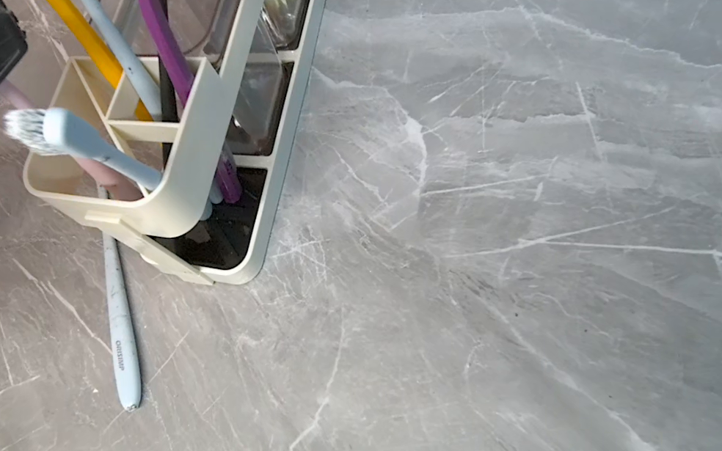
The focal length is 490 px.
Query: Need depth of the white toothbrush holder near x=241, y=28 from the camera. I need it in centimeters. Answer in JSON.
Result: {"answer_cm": 25.2}
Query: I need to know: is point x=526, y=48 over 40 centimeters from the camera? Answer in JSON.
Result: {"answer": false}
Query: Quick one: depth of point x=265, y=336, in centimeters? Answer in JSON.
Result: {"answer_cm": 28.9}
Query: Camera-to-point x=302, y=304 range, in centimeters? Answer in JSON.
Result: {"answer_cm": 29.2}
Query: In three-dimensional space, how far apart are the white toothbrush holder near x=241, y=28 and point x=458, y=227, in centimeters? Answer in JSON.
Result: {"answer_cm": 15.8}
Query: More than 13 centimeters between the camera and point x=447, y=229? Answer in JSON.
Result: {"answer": true}
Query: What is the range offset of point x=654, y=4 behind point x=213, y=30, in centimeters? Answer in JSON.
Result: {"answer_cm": 7.5}
